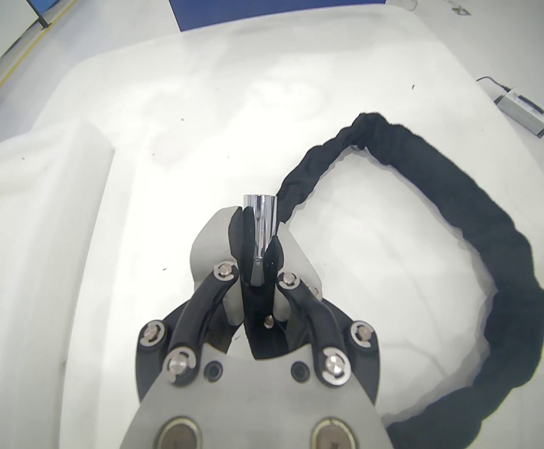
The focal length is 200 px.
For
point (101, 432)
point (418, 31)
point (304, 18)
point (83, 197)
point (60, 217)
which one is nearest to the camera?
point (101, 432)

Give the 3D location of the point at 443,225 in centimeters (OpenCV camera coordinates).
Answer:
(13.7, -0.2, 14.6)

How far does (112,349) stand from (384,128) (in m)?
0.263

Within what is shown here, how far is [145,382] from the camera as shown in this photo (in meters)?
0.060

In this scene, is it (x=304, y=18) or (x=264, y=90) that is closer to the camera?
(x=264, y=90)

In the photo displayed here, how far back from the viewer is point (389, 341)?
0.122 metres

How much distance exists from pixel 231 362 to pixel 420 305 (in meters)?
0.132

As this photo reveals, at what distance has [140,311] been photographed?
149 millimetres

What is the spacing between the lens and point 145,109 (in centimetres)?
25.2

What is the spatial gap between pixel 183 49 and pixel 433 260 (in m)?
0.421

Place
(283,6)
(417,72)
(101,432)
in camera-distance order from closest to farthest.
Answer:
(101,432) → (417,72) → (283,6)

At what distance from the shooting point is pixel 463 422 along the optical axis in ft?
0.275

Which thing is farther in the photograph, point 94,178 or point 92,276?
point 94,178

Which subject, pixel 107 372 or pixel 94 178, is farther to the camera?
pixel 94 178

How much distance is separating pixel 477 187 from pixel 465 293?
2.80 inches

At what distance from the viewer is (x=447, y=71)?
21.4 centimetres

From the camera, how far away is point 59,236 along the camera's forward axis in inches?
5.99

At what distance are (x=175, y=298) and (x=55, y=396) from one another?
4.29 inches

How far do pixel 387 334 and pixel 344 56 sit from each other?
30.7 cm

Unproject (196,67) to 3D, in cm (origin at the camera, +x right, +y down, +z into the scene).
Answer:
(-9.0, -22.4, 27.5)

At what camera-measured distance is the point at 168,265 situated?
0.529 feet

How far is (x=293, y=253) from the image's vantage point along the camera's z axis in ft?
0.352

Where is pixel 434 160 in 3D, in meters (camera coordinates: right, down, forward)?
(0.125, -0.049, 0.139)
